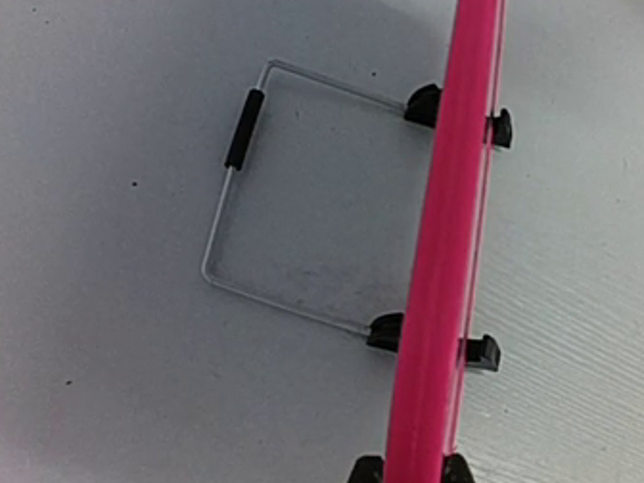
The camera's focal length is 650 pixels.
**For this image, determine the depth of the table at pixel (50,81). (in centimeters)**
39 cm

**Could you estimate how far the spot at (83,276) is from the camera in centimeters?**
35 cm

**Is it the case that the spot at (311,85) is closer to the camera than the spot at (351,432)? (Y/N)**
N

**Estimate how far from the lens the spot at (267,14) is. (in centimeters)**
44 cm

**Could you check if the spot at (321,83) is closer to the camera than 23 cm? (Y/N)**
N

**If I'm looking through this camera, how far away is the spot at (529,154) in centimeters?**
44 cm

